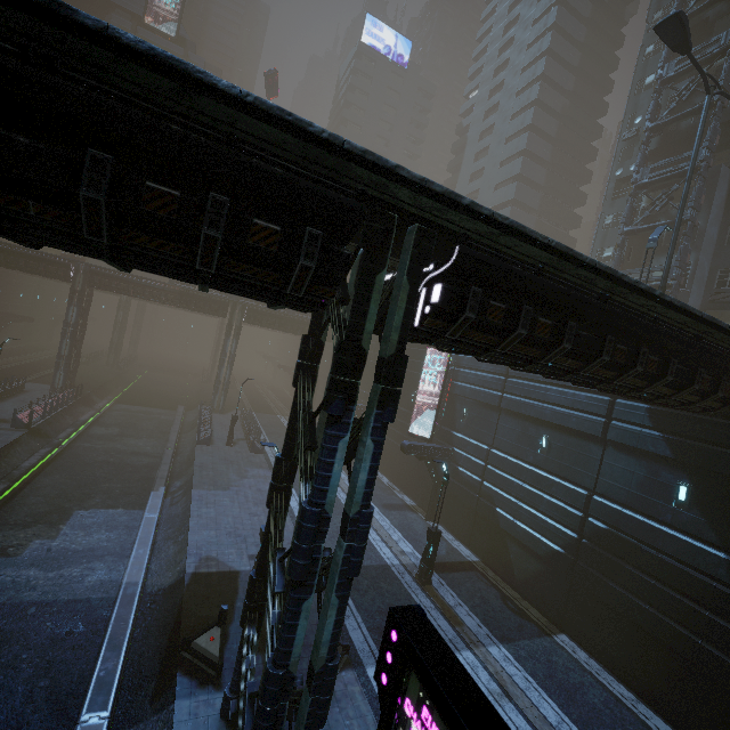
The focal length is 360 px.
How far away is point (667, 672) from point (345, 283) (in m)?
16.5

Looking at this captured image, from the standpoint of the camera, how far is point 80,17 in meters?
3.45

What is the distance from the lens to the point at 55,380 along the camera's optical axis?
32.9m

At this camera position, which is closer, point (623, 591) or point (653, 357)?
point (653, 357)

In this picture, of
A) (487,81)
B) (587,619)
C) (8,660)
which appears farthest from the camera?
(487,81)

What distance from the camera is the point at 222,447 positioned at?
28703 millimetres

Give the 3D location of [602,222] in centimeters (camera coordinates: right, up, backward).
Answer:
(2126, 1269, -3262)

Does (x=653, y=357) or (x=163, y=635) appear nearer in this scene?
(x=653, y=357)

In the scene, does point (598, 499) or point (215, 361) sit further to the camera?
point (215, 361)

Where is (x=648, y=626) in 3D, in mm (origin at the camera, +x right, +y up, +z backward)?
(9841, -9088, -12672)

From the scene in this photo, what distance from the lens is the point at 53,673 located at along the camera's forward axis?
33.6 feet

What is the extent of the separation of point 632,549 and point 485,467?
7991 mm

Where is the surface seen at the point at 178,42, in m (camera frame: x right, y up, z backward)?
(-28.60, 49.41, -55.97)

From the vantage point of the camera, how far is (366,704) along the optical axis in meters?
10.2

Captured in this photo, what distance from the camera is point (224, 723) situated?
8922mm

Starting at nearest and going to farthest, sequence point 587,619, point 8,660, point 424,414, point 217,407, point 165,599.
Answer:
point 8,660 → point 165,599 → point 587,619 → point 424,414 → point 217,407

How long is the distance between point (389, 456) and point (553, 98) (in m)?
47.0

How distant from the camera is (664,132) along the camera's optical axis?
2784 cm

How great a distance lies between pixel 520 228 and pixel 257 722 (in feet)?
31.7

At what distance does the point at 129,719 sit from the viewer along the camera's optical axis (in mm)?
9406

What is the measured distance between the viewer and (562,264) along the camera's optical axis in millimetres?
7105

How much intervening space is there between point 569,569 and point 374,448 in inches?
554

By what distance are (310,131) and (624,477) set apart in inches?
649
